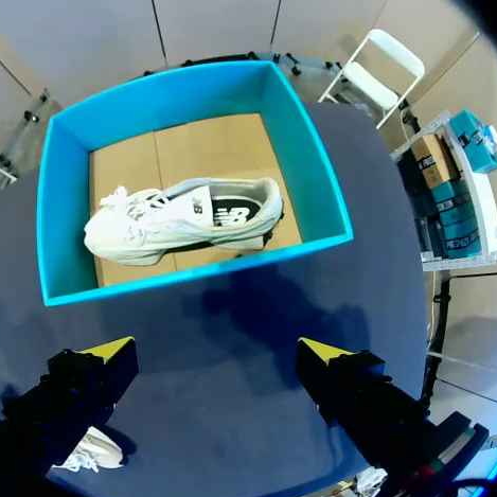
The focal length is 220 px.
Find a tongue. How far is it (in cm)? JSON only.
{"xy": [192, 207], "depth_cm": 25.4}
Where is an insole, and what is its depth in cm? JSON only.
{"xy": [231, 211], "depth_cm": 31.2}
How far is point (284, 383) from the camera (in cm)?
33.5
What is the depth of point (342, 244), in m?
0.355
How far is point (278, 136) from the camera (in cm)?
32.6
